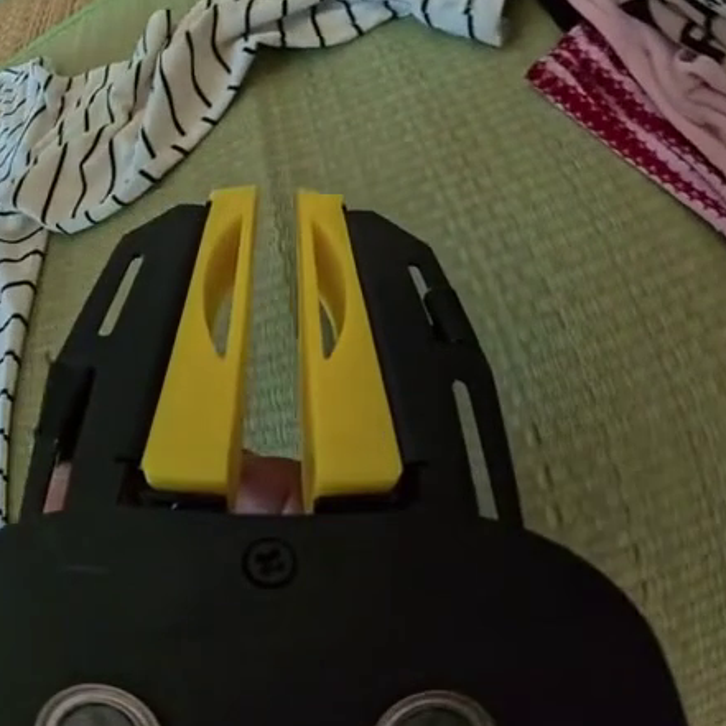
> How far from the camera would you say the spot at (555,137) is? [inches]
8.0 inches.
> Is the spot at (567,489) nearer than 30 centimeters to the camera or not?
Yes.
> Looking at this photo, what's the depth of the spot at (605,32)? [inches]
6.9 inches.
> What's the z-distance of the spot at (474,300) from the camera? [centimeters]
19.9 centimeters.
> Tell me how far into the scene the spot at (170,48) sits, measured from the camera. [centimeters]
23.4 centimeters.
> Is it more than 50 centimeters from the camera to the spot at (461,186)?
No.
